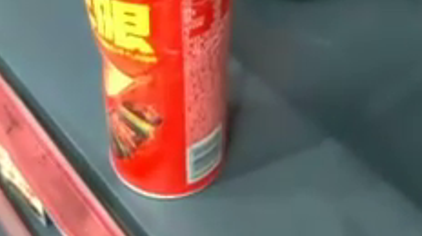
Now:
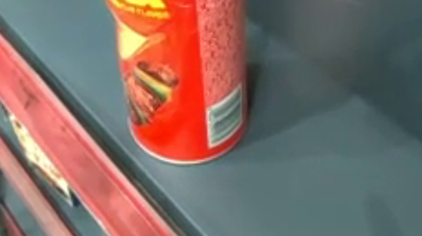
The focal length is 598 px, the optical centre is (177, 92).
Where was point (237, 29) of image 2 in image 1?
[220, 74]
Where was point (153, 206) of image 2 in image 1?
[127, 234]
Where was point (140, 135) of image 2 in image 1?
[121, 168]
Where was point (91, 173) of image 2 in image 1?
[67, 197]
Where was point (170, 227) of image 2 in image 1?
out of view
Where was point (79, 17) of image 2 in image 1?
[64, 44]
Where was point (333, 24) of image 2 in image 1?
[312, 66]
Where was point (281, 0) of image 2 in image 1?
[262, 39]
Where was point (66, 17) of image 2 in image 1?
[52, 44]
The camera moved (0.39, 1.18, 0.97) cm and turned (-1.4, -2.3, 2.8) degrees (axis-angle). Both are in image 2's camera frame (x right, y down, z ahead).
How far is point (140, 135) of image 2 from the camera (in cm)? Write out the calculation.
Match in image 1: (121, 168)
Lens distortion: small
With the camera's turn undone = (121, 168) rotated by (1.4, 2.3, -2.8) degrees = (149, 155)
Parallax in y = 155 − 135 = 20 px
Pixels from centre = 155 − 92 = 63 px
Depth = (focal length × move down − pixels from centre × move ahead) ÷ parallax = (598 × 1.18 − 63 × 0.97) ÷ 20 = (705.64 − 61.11) ÷ 20 = 644.53 ÷ 20 = 32.2 cm
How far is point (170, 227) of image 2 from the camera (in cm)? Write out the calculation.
Match in image 1: out of view, so can't triangulate
Estimated depth ≈ 30.1 cm
